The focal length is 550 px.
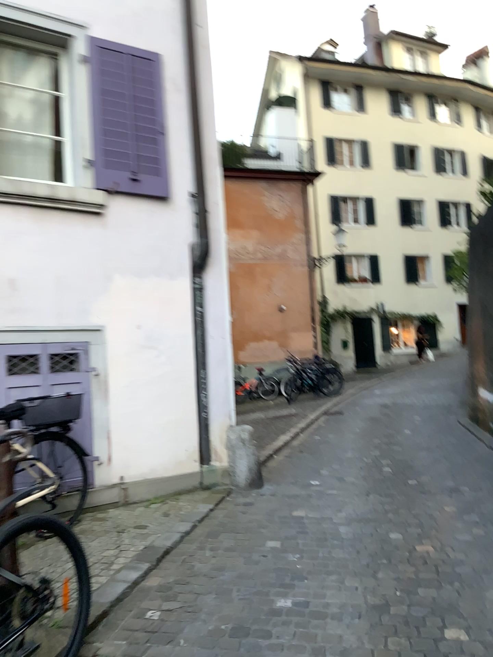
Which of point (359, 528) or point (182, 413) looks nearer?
point (359, 528)

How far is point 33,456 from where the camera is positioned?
3811 mm

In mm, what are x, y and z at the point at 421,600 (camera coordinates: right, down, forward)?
(862, 1370, 2688)

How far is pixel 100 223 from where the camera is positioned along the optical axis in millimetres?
4594

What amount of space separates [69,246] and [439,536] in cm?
344

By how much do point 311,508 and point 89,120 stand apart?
11.8 feet

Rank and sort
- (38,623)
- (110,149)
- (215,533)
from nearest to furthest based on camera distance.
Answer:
(38,623), (215,533), (110,149)

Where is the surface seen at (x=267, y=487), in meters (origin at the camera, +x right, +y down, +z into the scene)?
(0.18, 1.42, 4.68)

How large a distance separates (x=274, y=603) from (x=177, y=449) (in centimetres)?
219

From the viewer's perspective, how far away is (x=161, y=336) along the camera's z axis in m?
4.78

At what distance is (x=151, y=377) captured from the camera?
4.68 m

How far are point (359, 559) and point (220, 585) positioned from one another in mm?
836

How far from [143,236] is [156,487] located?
7.06ft

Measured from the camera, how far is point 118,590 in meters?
2.89

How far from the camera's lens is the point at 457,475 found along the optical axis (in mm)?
4859

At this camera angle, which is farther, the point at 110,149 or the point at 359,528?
the point at 110,149

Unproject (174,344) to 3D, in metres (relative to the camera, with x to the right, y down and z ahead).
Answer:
(-0.63, 0.20, 4.85)

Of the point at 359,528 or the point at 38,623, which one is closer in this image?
the point at 38,623

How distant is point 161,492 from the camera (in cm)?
450

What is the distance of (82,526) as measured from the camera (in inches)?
149

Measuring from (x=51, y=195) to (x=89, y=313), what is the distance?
98 centimetres

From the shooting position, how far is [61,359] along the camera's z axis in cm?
430

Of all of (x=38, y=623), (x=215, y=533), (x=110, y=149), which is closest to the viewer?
(x=38, y=623)
